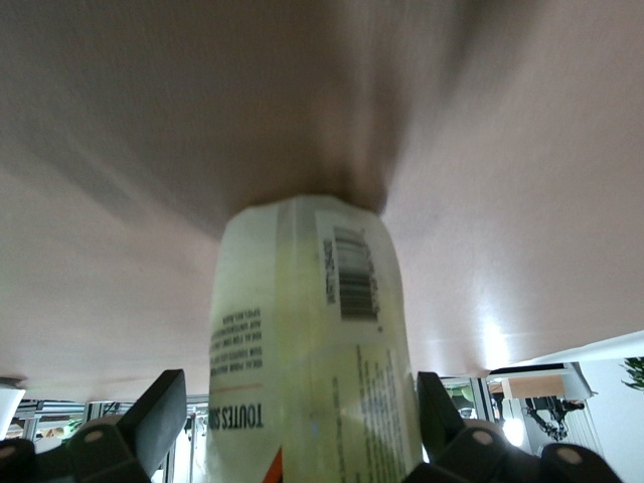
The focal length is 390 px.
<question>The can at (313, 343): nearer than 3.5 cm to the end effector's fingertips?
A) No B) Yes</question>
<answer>A</answer>
